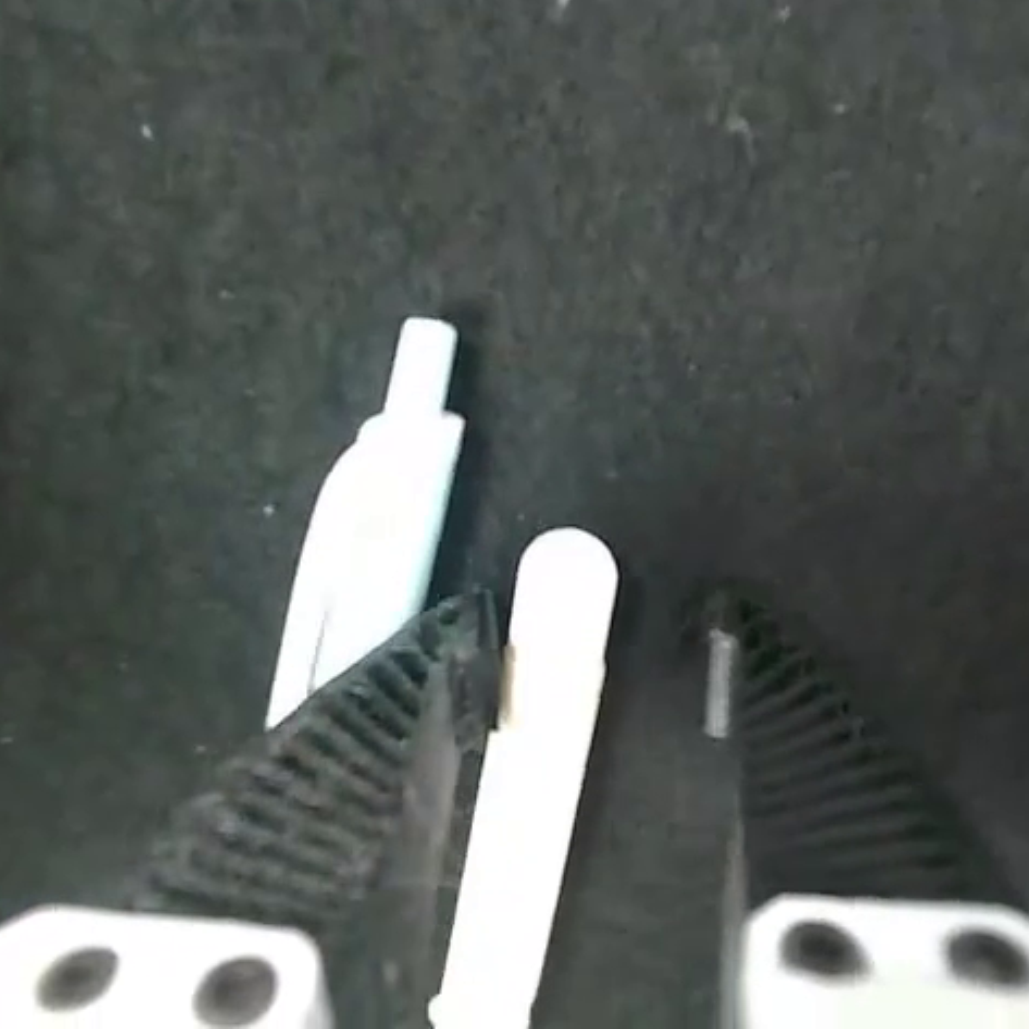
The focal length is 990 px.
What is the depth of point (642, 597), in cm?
12.5
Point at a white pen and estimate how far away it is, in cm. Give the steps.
Pixel: (544, 734)
Edges: (480, 773), (578, 793)
Apparent size = √((578 - 480)² + (793 - 773)²) = 100 px
True size ≈ 1.3 cm
Distance from the camera = focal length × true size / apparent size = 990 × 1.3 / 100 = 12.9 cm
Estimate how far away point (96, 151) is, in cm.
10.9
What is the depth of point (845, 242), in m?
0.111
